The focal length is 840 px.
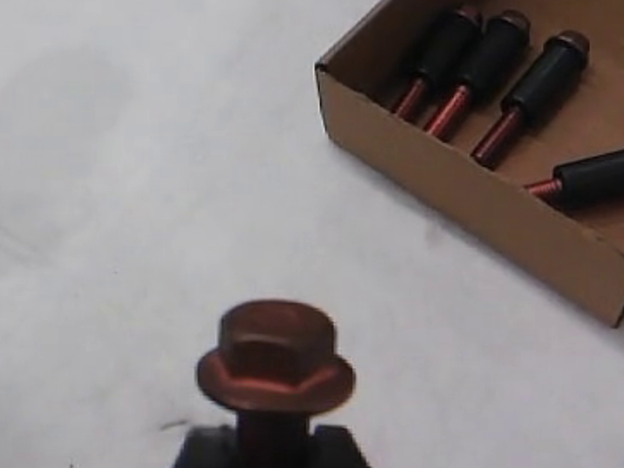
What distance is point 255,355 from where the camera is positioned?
0.327 feet

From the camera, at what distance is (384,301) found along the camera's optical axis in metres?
0.349

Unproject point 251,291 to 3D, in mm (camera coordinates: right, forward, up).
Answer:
(-26, 356, -24)

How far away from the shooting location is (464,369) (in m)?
0.332

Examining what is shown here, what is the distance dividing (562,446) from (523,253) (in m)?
0.073

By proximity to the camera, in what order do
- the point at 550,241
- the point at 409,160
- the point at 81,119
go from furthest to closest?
the point at 81,119, the point at 409,160, the point at 550,241

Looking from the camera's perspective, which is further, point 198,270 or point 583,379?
point 198,270

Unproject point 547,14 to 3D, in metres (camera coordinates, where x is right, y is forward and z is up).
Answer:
(0.110, 0.411, 0.103)

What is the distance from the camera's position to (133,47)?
0.429m

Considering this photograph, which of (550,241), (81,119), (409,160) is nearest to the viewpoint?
(550,241)

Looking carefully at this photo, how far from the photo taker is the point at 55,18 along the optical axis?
44.4cm

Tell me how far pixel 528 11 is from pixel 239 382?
0.354 meters

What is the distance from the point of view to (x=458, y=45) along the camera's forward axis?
0.387 metres

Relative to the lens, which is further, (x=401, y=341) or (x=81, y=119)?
(x=81, y=119)

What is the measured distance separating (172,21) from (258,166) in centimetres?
10.3

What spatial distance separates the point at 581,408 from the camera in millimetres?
321

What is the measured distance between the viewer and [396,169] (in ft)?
1.183

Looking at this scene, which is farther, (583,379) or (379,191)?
(379,191)

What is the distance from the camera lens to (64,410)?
33.6 centimetres

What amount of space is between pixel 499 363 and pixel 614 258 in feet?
0.209

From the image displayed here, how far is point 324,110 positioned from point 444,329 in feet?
0.354

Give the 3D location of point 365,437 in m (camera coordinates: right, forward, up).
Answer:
(0.020, 0.322, -0.078)

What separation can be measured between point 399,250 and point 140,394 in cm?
12.4
